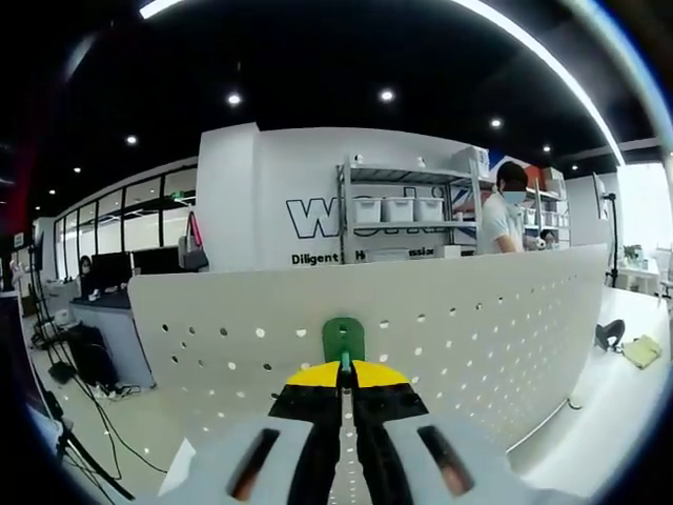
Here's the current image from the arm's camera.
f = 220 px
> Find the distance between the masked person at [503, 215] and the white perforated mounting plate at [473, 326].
roughly 1397 mm
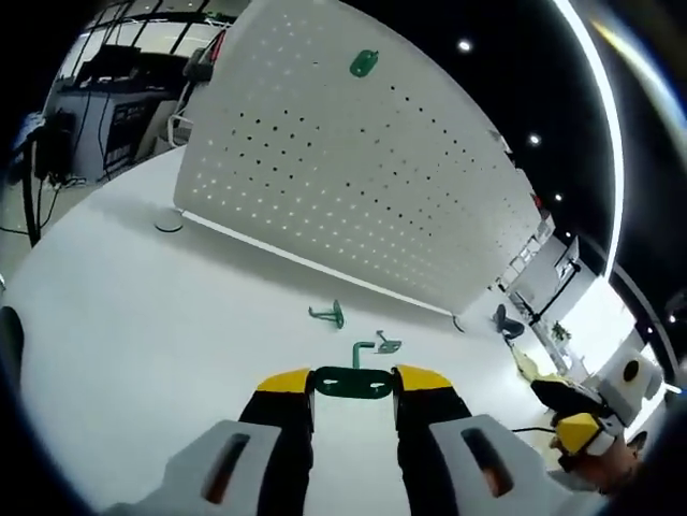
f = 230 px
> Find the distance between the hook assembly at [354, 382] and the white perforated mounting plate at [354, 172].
roughly 278 mm
